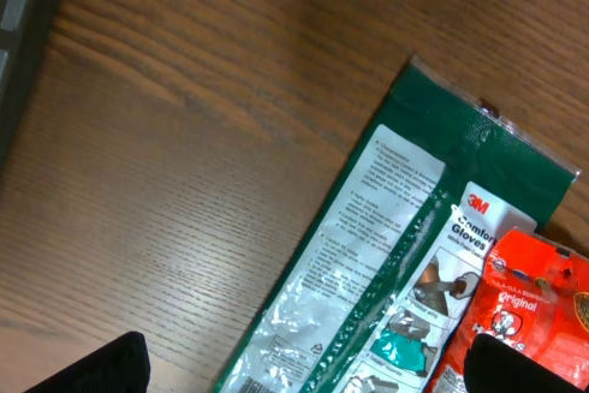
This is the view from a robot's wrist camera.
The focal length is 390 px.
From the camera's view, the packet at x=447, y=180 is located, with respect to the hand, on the right.
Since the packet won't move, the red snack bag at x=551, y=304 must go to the left in the image to meet it.
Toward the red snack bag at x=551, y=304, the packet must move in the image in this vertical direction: down.
